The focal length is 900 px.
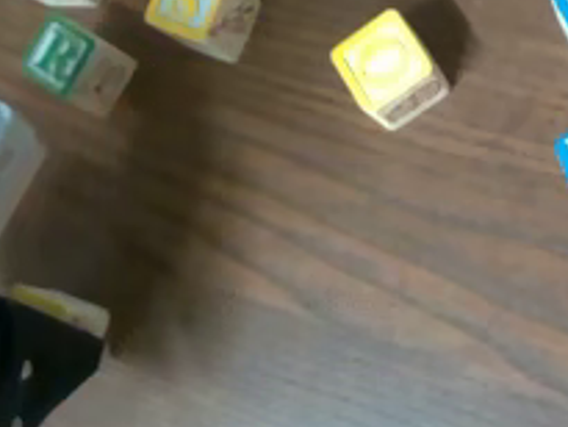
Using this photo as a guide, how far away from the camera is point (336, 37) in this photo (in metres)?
0.370

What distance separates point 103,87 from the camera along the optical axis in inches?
15.66

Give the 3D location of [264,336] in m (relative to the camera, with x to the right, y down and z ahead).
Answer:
(-0.007, 0.050, 0.364)

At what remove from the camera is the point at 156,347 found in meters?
0.384

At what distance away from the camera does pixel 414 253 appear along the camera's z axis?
13.52 inches

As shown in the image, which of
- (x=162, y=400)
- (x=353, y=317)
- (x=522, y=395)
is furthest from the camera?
(x=162, y=400)

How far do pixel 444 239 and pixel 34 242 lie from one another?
18.8 centimetres

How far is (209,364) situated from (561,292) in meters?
0.146

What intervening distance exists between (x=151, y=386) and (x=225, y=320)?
0.144 feet

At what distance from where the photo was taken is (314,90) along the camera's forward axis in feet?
1.215

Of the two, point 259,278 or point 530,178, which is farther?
point 259,278

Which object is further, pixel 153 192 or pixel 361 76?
pixel 153 192

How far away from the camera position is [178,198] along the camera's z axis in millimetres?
389

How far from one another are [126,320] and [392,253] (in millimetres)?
121

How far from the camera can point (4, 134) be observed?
29.8cm

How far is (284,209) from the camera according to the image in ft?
1.209

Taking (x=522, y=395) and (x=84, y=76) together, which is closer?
(x=522, y=395)

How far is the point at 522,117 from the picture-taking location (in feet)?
1.094

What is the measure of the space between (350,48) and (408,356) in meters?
0.118

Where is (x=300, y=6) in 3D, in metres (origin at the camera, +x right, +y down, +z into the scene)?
(0.008, -0.085, 0.378)

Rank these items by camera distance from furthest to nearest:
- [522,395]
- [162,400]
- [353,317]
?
[162,400], [353,317], [522,395]

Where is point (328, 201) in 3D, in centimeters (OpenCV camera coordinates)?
(1.9, -0.5, 36.1)

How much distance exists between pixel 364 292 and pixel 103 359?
12.0cm
